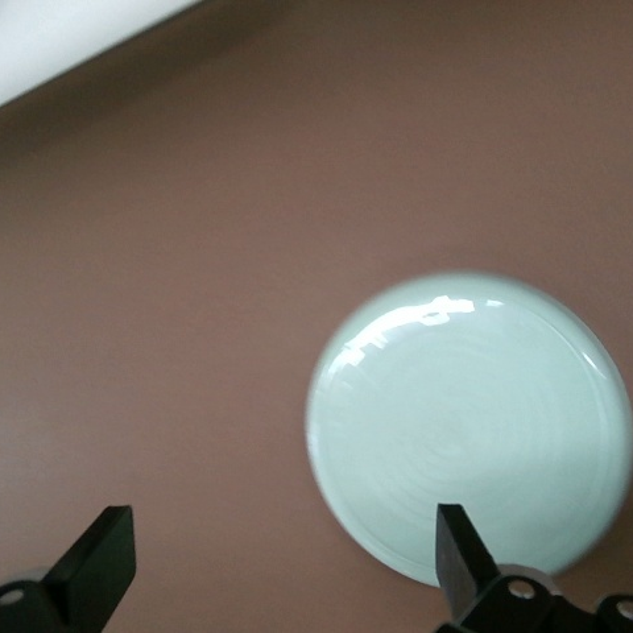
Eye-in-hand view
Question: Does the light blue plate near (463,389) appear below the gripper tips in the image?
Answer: no

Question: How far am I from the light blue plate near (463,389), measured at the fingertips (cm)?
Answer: 15.4

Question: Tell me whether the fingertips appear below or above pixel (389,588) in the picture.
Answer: above

